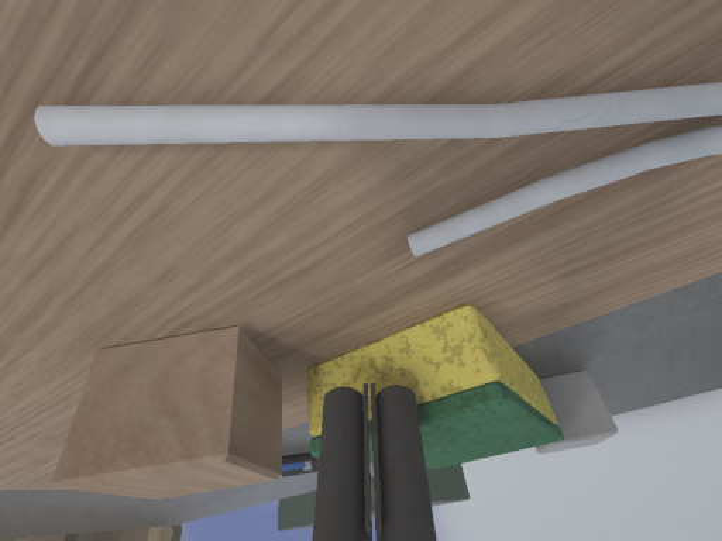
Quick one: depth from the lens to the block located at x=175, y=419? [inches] I'd estimate 3.6 in.
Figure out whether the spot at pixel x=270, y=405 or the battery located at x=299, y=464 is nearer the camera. The closer one is the spot at pixel x=270, y=405.
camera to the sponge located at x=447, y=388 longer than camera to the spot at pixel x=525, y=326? No
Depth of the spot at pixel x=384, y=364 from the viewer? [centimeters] The depth is 12.1 cm.
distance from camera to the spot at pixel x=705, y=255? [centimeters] The camera is 11.2 cm from the spot at pixel x=705, y=255.
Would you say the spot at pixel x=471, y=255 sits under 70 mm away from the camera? No
